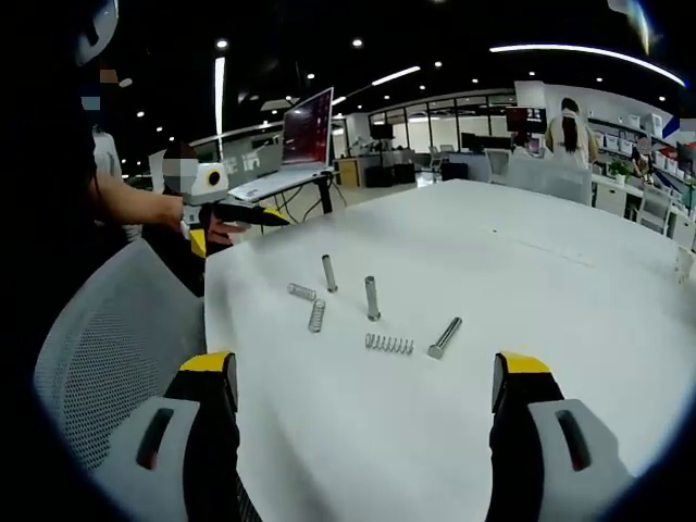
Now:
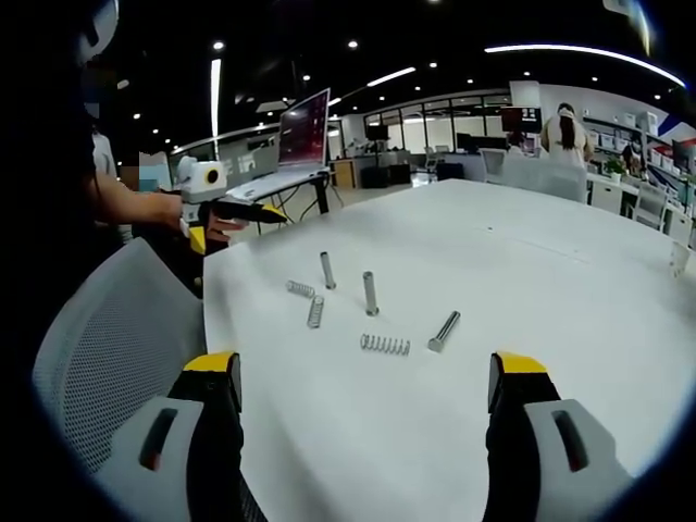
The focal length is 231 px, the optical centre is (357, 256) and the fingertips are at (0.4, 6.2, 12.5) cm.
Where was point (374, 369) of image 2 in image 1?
[377, 372]
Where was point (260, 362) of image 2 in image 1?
[260, 364]
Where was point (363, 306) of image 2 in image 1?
[365, 310]
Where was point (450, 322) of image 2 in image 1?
[451, 328]
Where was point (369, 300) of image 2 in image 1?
[370, 305]
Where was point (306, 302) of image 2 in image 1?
[307, 306]
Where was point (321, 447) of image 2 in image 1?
[323, 449]
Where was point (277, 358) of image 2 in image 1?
[279, 361]
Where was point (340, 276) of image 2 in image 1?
[342, 280]
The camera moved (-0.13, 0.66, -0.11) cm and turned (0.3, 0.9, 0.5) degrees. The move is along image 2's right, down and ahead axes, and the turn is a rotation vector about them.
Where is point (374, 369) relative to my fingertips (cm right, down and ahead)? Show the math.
Match in image 1: (377, 372)
Lens distortion: small
With the camera's turn undone = (377, 372) rotated by (-0.3, -0.9, -0.5) degrees = (374, 373)
Parallax in y = 373 - 369 = 4 px, too small to triangulate
Estimated depth ≈ 20.8 cm
Right of the camera ≈ 1.7 cm
Down from the camera ≈ 11.1 cm
From the fingertips = (right, down, depth) - fingertips = (1.7, 11.1, 20.8) - (0.4, 6.2, 12.5) = (1.3, 4.9, 8.3) cm
If I closed now, would that point be between the fingertips? no
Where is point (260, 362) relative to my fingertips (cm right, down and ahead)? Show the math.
Match in image 1: (260, 364)
Lens distortion: too large to triangulate
Estimated depth ≈ 22.5 cm
Right of the camera ≈ -11.0 cm
Down from the camera ≈ 12.1 cm
From the fingertips = (right, down, depth) - fingertips = (-11.0, 12.1, 22.5) - (0.4, 6.2, 12.5) = (-11.4, 5.9, 10.0) cm
If I closed now, would that point be between the fingertips? no
